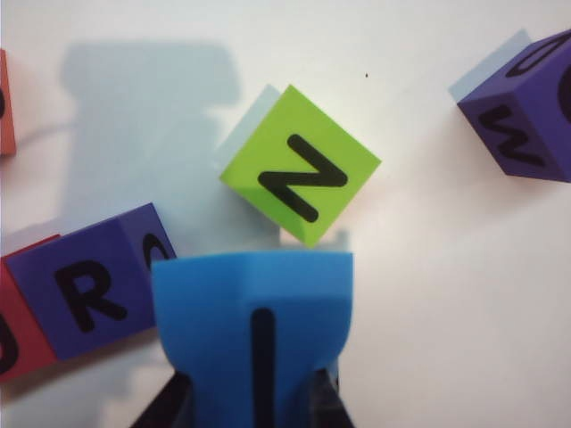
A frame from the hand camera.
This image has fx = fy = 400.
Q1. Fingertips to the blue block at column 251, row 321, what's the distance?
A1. About 0.5in from the blue block at column 251, row 321.

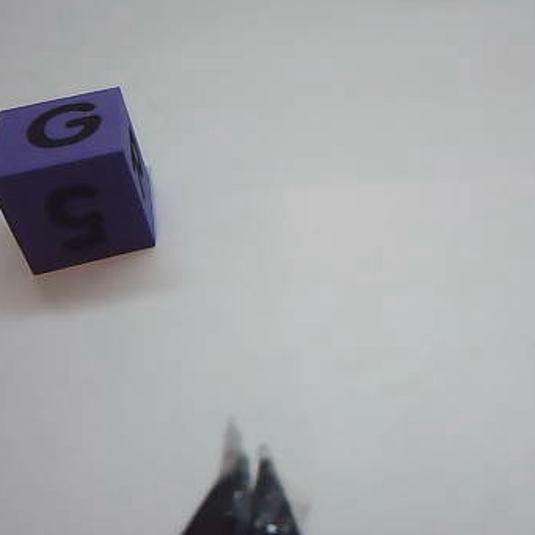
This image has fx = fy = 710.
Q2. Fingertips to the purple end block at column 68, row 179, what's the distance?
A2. About 7.8in from the purple end block at column 68, row 179.

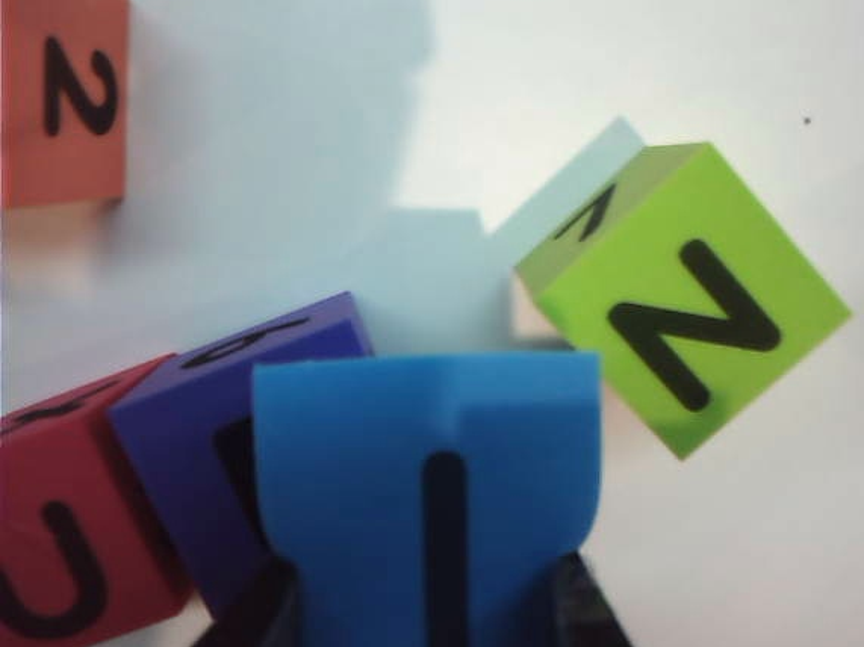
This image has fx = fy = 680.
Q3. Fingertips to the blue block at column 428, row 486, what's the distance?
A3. About 0.4in from the blue block at column 428, row 486.

